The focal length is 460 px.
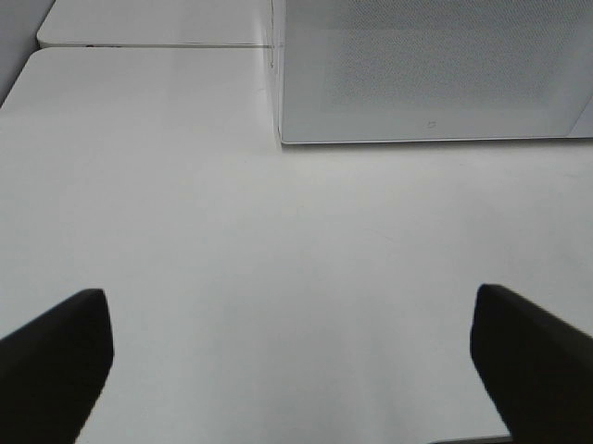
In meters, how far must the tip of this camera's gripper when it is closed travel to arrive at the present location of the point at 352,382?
0.254

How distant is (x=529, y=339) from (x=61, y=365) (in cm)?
9.8

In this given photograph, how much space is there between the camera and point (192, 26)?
715 millimetres

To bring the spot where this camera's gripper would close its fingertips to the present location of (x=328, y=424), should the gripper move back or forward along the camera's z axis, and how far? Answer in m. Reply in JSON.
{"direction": "forward", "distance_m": 0.207}

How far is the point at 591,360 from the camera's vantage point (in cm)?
8.2

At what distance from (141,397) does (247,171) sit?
0.811 ft

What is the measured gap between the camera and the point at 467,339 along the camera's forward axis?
371 mm

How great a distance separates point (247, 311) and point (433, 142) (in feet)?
0.971

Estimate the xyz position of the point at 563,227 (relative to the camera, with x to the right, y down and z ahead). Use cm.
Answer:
(26.3, 2.5, 45.1)

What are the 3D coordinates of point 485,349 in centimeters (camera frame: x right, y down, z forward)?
(4.8, 3.7, 11.5)

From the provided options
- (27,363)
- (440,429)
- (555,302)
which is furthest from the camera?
(555,302)

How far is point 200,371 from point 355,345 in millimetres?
122

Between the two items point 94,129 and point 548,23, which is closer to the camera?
point 548,23

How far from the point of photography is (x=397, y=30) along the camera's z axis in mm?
419

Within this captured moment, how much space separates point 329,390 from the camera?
0.344 metres

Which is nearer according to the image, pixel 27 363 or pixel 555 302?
pixel 27 363

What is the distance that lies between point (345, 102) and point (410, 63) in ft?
0.240

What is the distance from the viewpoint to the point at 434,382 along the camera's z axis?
349 mm

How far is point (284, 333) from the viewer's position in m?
0.374

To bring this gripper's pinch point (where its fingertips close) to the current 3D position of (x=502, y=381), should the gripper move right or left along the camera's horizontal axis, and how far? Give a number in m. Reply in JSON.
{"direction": "right", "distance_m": 0.049}

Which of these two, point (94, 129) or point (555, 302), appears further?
point (94, 129)

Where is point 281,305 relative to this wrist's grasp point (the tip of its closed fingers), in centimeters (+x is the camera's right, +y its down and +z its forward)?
(-1.2, 5.7, 27.0)

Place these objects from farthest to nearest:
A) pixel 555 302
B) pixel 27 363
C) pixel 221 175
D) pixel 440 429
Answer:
pixel 221 175 > pixel 555 302 > pixel 440 429 > pixel 27 363

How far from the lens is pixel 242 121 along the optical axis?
1.834 feet

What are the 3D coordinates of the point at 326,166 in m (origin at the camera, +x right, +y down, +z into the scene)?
(0.035, -0.040, 0.507)

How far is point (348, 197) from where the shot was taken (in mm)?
475
